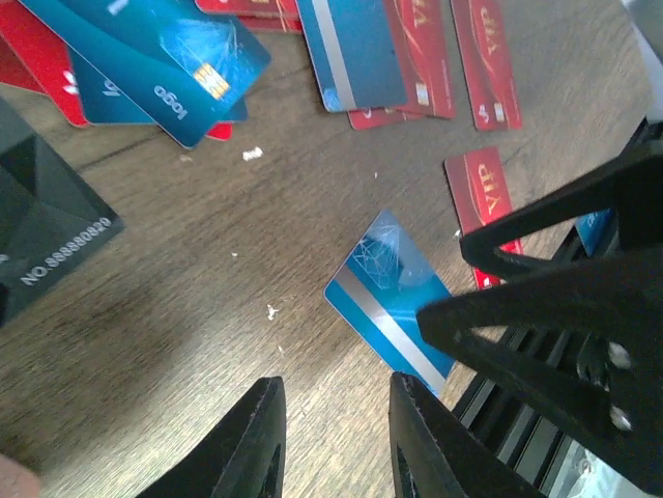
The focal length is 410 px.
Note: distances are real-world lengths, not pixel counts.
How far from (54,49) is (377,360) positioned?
6.30 inches

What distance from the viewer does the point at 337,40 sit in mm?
179

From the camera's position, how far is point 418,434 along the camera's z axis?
6.9 cm

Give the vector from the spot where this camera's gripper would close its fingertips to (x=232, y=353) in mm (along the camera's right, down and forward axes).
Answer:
(-37, 1, 47)

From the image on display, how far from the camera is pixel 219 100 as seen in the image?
14.4cm

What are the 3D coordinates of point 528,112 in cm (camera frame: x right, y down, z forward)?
(13.4, -9.7, 27.8)

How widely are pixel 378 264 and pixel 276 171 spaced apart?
63 millimetres

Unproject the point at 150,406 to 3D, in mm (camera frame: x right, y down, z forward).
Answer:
(-58, 48, 125)

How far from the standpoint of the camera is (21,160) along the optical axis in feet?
0.364

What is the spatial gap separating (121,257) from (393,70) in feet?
0.496

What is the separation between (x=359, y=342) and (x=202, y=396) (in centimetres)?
6.9

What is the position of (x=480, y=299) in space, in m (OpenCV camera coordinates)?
(0.043, 0.014, 0.122)

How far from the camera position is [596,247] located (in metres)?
0.339

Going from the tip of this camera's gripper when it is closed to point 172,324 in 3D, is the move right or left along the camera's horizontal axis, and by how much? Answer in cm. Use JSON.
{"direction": "left", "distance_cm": 5.4}

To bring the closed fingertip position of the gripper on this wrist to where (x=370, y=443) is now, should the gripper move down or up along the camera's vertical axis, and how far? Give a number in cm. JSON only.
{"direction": "down", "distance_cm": 4.8}

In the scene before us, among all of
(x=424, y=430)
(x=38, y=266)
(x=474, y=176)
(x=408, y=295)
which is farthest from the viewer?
(x=474, y=176)

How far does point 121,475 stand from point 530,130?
11.64 inches

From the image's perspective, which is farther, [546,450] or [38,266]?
[546,450]

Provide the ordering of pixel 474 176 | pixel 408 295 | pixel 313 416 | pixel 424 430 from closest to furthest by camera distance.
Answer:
pixel 424 430
pixel 313 416
pixel 408 295
pixel 474 176

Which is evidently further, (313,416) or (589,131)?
(589,131)

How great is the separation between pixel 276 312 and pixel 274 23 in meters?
0.114

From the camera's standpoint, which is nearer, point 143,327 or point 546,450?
point 143,327

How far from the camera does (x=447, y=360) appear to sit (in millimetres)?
207

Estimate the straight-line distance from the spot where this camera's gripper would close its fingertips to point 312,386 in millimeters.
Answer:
68

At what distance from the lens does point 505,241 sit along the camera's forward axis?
17.4 centimetres

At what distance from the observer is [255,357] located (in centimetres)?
14.7

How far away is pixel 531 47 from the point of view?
289mm
